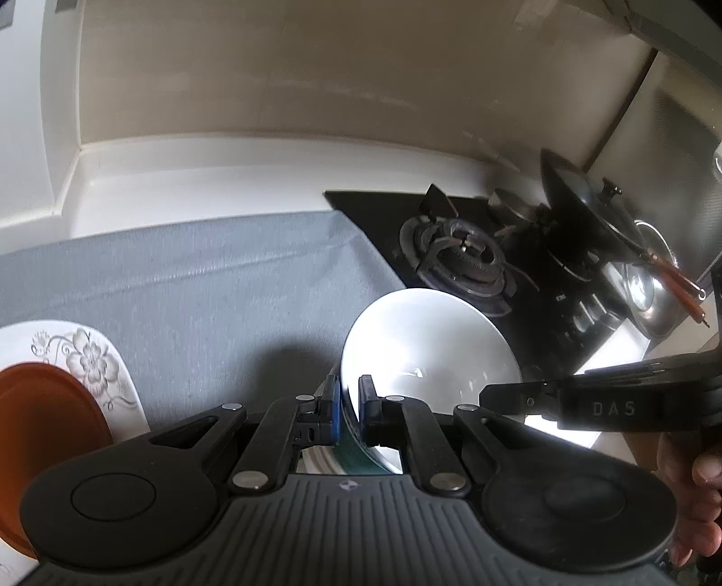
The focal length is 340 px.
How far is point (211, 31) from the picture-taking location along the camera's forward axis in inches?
11.69

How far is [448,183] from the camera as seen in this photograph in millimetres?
707

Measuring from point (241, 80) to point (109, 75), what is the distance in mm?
193

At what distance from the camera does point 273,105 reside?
0.437 m

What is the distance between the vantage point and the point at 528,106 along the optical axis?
2.141 ft

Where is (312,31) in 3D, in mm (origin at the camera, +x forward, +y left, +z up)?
(359, 57, 386)

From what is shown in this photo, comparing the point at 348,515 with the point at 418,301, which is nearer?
the point at 348,515

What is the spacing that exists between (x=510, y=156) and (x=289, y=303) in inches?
30.84

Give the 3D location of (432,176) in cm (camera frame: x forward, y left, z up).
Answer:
(68.8, -17.5, 28.0)

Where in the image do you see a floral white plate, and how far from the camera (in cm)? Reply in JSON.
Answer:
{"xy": [85, 356], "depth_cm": 19.6}

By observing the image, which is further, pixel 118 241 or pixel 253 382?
pixel 118 241

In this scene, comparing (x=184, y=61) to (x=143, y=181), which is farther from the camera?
(x=143, y=181)

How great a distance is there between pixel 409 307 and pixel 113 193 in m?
0.425

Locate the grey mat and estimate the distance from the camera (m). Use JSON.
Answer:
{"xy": [203, 279], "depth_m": 0.319}

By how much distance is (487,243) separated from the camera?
495 millimetres

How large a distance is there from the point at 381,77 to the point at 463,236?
0.302 m

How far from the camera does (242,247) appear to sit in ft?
1.199

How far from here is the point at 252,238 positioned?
1.247 feet

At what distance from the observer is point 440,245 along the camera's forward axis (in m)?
0.408

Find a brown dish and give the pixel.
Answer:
(45,451)
